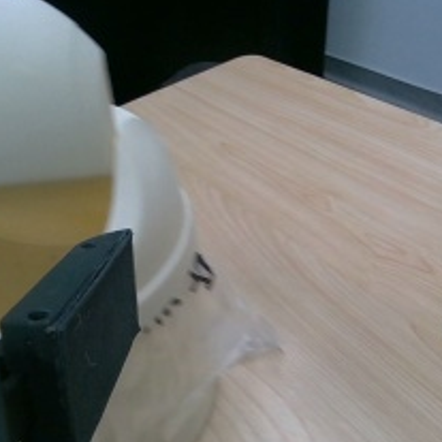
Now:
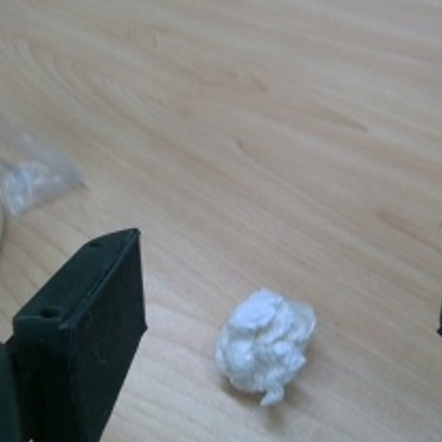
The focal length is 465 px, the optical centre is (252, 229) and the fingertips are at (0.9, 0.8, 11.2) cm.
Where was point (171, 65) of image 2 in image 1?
[345, 232]
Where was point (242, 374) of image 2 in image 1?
out of view
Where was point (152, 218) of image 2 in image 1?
[340, 392]
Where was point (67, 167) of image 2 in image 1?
[264, 328]
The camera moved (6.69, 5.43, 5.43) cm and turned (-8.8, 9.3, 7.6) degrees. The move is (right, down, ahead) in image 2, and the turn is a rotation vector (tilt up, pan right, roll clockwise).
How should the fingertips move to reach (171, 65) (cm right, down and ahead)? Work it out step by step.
Match in image 1: (345, 232)
Lens distortion: small
Corrected for the turn = (345, 232) rotated by (8.8, -9.3, -7.6) degrees = (264, 153)
Shift in x = 264 - 171 = 93 px
Pixels from centre = 264 - 252 = 12 px
Depth = (focal length × move right - pixels from centre × move ahead) / shift = (465 × 6.69 - 12 × 5.43) / 93 = (3110.85 - 65.16) / 93 = 3045.69 / 93 = 32.7 cm
Right of the camera = (x - centre x) × depth / focal length = (171 - 252) × 32.7 / 465 = -5.7 cm
Down from the camera = (y - centre y) × depth / focal length = (65 - 229) × 32.7 / 465 = -11.5 cm
Offset = (right, down, depth) - fingertips = (-5.7, -11.5, 32.7) - (0.9, 0.8, 11.2) = (-6.6, -12.3, 21.5) cm
Between the fingers? no
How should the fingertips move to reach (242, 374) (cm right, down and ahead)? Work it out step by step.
Match in image 1: out of view, so can't triangulate
Depth ≈ 16.8 cm
Right of the camera = (x - centre x) × depth / focal length = (242 - 252) × 16.8 / 465 = -0.4 cm
Down from the camera = (y - centre y) × depth / focal length = (374 - 229) × 16.8 / 465 = 5.2 cm
Offset = (right, down, depth) - fingertips = (-0.4, 5.2, 16.8) - (0.9, 0.8, 11.2) = (-1.3, 4.4, 5.6) cm
Between the fingers? no
